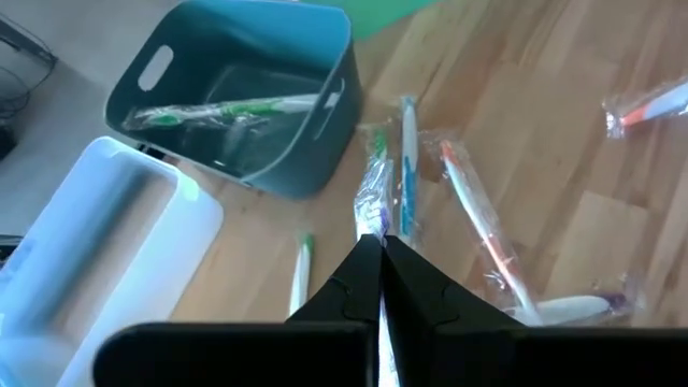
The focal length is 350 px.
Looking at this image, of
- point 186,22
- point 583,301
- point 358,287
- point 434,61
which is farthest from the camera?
point 186,22

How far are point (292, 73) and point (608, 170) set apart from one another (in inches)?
10.87

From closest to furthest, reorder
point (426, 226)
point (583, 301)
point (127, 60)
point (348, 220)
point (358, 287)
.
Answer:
point (358, 287)
point (583, 301)
point (426, 226)
point (348, 220)
point (127, 60)

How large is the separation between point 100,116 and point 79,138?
0.166m

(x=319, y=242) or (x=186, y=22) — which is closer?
(x=319, y=242)

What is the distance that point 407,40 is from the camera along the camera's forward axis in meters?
0.323

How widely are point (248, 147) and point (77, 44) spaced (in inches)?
110.55

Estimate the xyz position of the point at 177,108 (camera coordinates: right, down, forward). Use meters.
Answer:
(-0.153, -0.081, 0.316)

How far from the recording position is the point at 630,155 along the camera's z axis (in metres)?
0.226

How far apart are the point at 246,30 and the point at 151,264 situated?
0.223 meters

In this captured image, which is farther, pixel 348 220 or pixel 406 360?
pixel 348 220

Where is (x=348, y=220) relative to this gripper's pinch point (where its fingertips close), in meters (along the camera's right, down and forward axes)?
(-0.008, 0.000, 0.164)

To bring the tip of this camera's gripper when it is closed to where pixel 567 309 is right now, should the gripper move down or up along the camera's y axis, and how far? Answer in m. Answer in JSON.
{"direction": "down", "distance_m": 0.047}

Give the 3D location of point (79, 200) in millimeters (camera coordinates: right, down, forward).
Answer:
(-243, 4, 313)

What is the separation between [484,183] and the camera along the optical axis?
25.0cm

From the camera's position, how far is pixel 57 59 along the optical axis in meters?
2.332

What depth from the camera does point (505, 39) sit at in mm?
290

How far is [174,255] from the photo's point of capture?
0.275 meters

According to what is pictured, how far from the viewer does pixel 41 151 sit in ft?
6.491

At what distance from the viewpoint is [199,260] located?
0.305m

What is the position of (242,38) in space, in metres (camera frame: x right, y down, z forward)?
(-0.101, -0.155, 0.338)

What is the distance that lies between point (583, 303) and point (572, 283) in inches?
0.51

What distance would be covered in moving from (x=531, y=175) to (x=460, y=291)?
0.205 meters

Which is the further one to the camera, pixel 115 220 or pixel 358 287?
pixel 115 220

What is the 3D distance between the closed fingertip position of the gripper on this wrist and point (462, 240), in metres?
0.149

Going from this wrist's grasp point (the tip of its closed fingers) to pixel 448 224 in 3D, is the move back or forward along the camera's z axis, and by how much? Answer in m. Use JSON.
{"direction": "forward", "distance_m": 0.138}

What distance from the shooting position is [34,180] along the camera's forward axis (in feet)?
6.213
